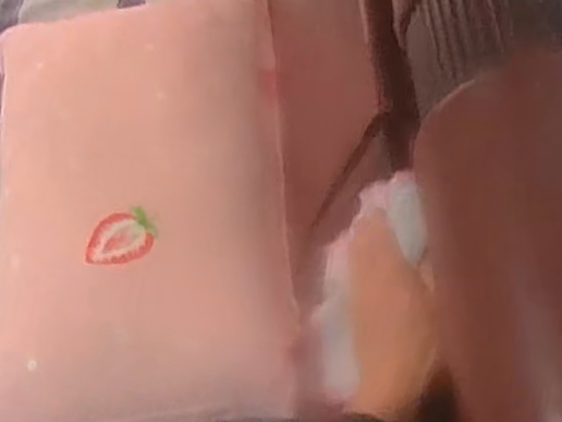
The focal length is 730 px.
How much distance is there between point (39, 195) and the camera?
88.1cm

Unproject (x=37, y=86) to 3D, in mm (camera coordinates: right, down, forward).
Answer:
(-322, -162, 983)

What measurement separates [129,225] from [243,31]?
1.133 feet

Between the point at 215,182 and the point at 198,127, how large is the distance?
0.083m

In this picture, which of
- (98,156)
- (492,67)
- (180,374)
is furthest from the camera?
(98,156)

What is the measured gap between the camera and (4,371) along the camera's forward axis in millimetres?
810

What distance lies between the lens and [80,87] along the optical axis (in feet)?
3.128

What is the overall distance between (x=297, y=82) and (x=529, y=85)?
23.27 inches

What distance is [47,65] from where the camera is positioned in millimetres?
1000

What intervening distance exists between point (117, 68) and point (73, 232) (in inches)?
9.64

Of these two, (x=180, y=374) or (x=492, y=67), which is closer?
(x=492, y=67)

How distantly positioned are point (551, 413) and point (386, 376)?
123 mm

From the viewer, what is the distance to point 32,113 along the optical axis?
37.69 inches

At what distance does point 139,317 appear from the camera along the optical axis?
2.632 ft

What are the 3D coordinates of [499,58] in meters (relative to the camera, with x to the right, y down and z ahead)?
(0.124, -0.086, 0.430)

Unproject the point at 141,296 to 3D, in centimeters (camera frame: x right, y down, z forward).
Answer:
(-15.7, 9.6, 81.2)

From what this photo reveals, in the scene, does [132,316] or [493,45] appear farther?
[132,316]

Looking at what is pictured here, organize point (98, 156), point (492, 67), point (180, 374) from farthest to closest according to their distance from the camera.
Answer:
point (98, 156) → point (180, 374) → point (492, 67)

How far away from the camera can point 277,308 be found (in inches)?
32.67

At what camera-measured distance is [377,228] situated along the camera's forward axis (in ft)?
1.797

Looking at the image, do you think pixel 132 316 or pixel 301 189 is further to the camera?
pixel 301 189

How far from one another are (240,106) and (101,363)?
0.375 metres

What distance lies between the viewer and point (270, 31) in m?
1.048
